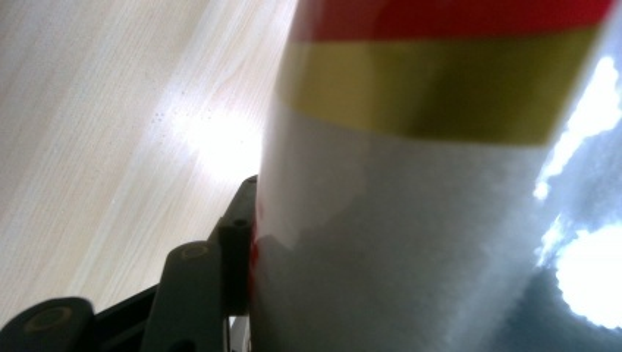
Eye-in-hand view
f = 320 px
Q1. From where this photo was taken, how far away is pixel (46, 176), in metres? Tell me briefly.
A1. From the lens, pixel (46, 176) is about 0.153 metres away.

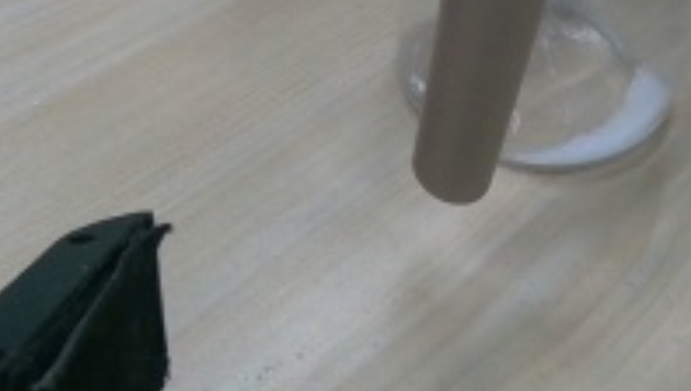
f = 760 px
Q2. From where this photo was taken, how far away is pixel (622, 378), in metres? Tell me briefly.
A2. From the lens, pixel (622, 378) is about 0.165 metres away.

